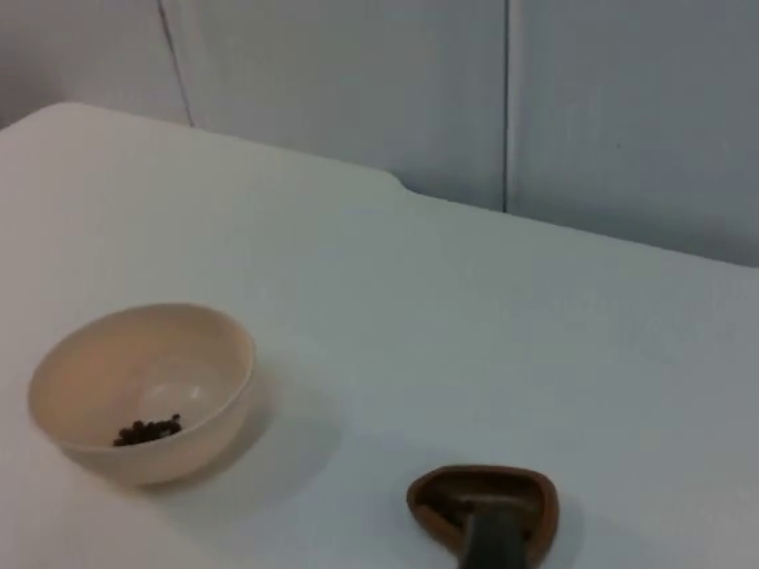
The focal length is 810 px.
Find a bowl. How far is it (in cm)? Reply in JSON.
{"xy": [142, 388], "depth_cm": 60.5}
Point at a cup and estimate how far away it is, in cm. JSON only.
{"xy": [481, 497], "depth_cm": 52.2}
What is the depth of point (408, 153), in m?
0.842
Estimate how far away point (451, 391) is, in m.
0.610
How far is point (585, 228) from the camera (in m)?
0.801
